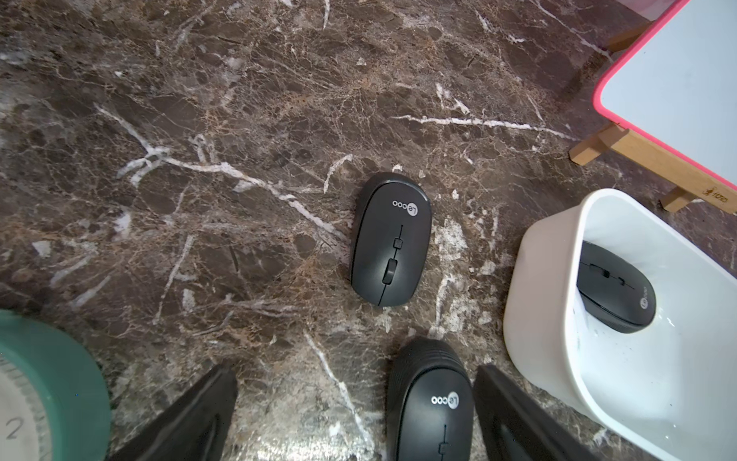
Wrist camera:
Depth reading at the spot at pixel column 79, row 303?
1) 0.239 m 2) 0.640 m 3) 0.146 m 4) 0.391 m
3
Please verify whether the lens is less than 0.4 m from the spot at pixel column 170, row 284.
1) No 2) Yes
2
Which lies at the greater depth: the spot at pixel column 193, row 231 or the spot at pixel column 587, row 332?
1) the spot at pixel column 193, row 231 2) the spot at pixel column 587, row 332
2
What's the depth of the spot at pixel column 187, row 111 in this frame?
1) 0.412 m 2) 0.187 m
2
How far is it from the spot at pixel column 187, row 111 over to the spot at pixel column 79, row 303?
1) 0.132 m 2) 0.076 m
1
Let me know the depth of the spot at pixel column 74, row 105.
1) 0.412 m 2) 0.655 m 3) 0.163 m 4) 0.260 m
3
